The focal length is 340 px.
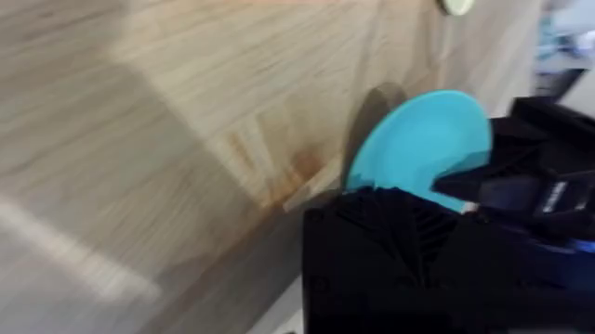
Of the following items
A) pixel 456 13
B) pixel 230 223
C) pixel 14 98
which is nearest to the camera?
pixel 14 98

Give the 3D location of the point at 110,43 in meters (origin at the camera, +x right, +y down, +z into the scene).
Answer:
(-0.048, -0.033, 0.088)

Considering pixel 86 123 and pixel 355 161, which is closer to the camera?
pixel 86 123

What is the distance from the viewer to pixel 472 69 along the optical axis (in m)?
0.380

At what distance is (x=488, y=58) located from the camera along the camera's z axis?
428 mm

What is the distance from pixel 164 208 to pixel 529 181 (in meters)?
0.230

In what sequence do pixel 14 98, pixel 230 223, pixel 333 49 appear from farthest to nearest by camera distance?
1. pixel 333 49
2. pixel 230 223
3. pixel 14 98

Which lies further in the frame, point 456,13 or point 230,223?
point 456,13

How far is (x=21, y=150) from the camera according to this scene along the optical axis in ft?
0.259

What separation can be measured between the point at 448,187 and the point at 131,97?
0.668 ft

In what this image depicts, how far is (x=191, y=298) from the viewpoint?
129 mm

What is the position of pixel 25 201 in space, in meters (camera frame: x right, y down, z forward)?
(-0.065, 0.008, 0.082)

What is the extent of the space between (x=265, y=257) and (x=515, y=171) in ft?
0.606

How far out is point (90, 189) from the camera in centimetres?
9.3

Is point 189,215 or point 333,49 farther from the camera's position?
point 333,49

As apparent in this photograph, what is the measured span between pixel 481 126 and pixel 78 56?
0.720 feet

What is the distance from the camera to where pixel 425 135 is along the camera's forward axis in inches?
8.18

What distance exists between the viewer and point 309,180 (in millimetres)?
172

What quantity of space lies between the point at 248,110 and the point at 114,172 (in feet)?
0.175

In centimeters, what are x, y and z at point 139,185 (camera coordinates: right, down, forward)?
(-4.7, 0.4, 10.3)

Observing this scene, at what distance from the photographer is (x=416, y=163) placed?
0.698 feet

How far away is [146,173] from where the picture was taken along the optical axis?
0.104m

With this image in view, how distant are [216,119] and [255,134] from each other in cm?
2.0
